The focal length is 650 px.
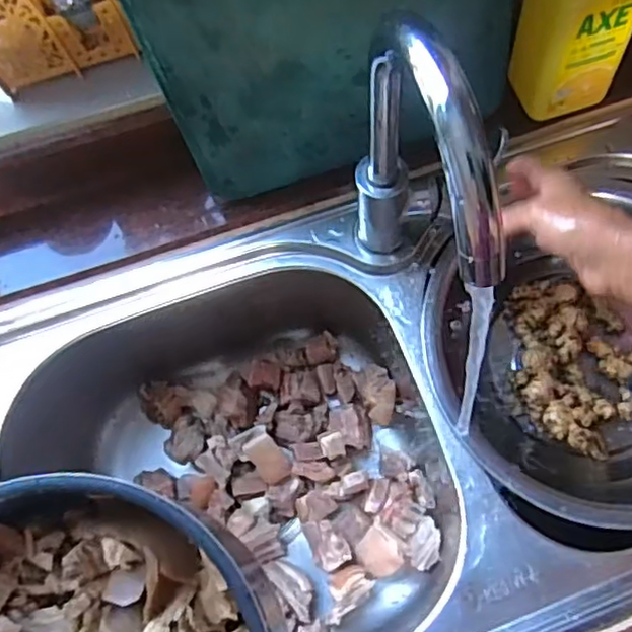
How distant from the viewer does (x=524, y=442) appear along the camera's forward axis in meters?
0.635

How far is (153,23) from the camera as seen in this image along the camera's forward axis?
0.454 m

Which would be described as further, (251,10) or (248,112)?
(248,112)

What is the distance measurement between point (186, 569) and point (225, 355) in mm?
404

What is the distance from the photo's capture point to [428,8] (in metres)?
0.498

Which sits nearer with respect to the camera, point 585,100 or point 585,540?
point 585,540

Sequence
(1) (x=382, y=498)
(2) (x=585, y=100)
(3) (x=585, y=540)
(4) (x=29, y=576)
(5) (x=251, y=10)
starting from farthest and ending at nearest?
(1) (x=382, y=498)
(2) (x=585, y=100)
(3) (x=585, y=540)
(5) (x=251, y=10)
(4) (x=29, y=576)

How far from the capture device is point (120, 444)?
2.498ft

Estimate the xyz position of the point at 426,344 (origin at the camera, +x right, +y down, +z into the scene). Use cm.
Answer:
(10.1, 2.4, 57.9)

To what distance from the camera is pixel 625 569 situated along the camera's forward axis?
19.80 inches

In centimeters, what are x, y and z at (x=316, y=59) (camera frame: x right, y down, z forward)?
(0.1, -20.8, 51.3)

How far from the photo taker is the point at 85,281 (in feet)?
2.082

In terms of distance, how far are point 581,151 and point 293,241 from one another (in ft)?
0.992

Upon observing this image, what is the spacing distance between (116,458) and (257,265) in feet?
0.936

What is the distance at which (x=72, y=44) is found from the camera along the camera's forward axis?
1.816 ft

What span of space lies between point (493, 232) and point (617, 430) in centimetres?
41.3

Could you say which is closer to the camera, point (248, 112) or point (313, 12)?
point (313, 12)

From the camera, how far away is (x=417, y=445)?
708mm

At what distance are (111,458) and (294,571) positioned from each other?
233 mm

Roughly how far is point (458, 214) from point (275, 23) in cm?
26.5

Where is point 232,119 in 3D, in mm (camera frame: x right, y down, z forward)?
(-68, -166, 543)

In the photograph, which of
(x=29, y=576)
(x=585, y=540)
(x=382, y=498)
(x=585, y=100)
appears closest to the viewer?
(x=29, y=576)

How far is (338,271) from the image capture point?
2.036 ft
